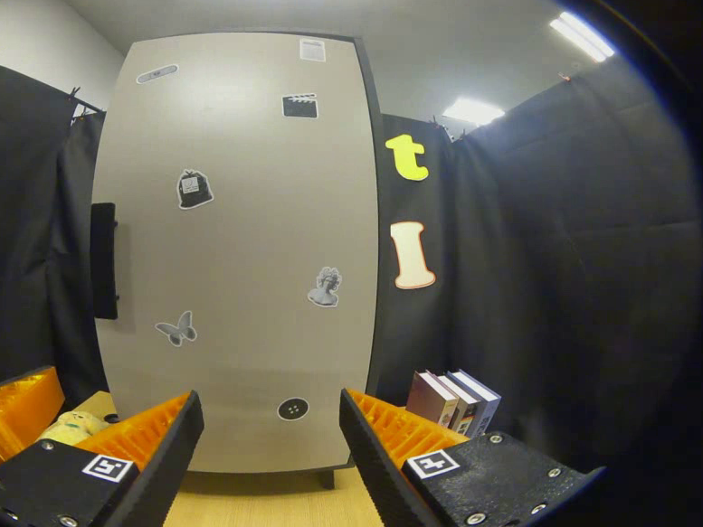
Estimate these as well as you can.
Let me know whether the point at (417, 332) is farther from the camera than 60 cm.
Answer: Yes
If I'm looking through this camera, how far away is the point at (427, 326)? [cm]
Answer: 93 cm
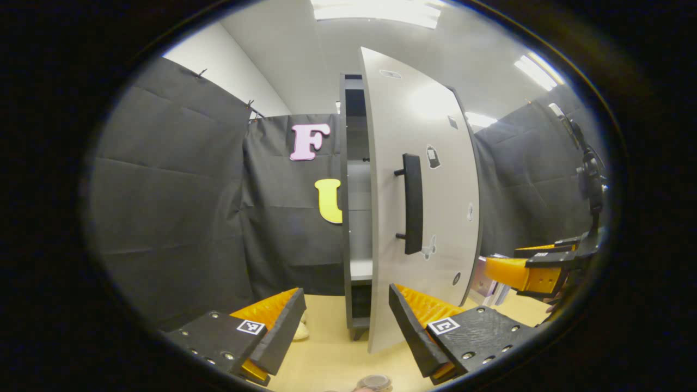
Let me know whether the point at (227, 108) is farther from the camera than 200 cm.
Answer: No
If I'm looking through this camera, how far away is the point at (256, 165)? [cm]
Answer: 112 cm
